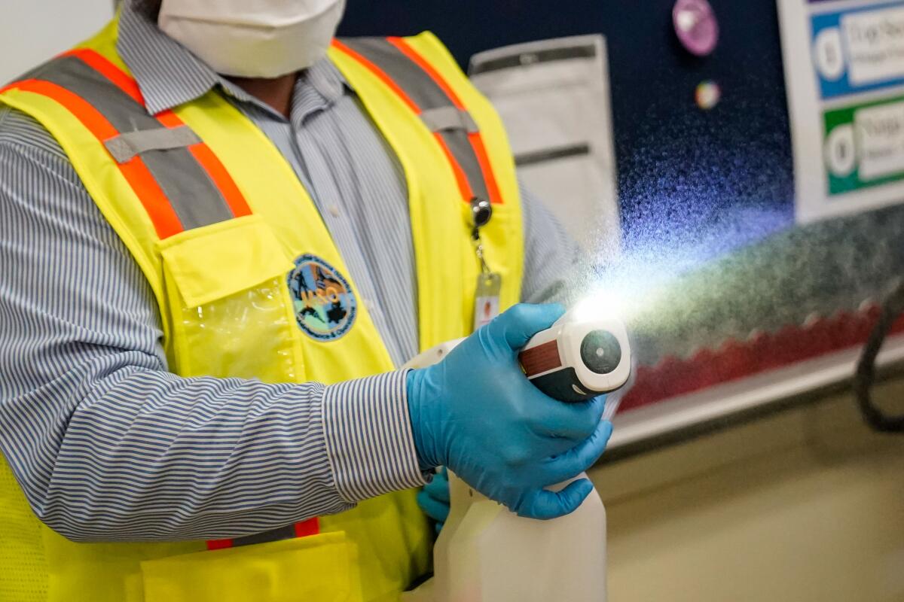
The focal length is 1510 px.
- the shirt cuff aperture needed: 6 centimetres
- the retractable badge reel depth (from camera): 124 centimetres
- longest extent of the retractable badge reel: 10 centimetres
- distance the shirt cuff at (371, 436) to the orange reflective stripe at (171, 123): 30 centimetres
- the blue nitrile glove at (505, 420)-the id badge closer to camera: the blue nitrile glove
